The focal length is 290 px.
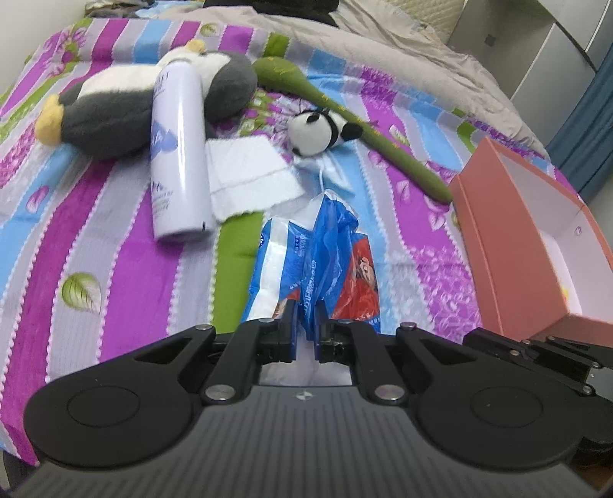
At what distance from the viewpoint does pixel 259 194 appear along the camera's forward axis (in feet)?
1.056

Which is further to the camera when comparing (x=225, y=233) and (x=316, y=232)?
(x=225, y=233)

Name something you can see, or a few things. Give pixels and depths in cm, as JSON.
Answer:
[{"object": "blue plastic packet", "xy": [326, 253], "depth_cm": 17.0}, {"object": "spray can", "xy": [178, 149], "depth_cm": 24.0}, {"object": "pink box", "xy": [536, 245], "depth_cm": 22.7}]

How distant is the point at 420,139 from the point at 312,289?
1.536 ft

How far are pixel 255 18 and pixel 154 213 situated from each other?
54.6 cm

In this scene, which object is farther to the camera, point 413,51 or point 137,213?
point 413,51

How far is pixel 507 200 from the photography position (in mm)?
289

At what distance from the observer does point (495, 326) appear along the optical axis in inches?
10.12

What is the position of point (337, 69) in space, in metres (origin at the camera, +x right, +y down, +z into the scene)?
(0.069, -0.375, 0.543)

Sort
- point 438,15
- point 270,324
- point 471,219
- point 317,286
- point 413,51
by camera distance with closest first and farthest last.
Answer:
1. point 270,324
2. point 317,286
3. point 471,219
4. point 413,51
5. point 438,15

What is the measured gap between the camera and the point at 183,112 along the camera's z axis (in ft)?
0.825

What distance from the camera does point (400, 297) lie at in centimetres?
28.5

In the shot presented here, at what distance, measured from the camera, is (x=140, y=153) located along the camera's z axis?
0.310 metres

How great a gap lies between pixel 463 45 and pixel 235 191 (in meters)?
2.165

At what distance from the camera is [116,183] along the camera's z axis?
27.9cm

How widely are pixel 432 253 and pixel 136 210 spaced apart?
349mm

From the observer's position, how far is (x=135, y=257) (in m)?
0.234

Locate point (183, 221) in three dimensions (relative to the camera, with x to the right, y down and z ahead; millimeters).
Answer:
(-104, -17, 230)
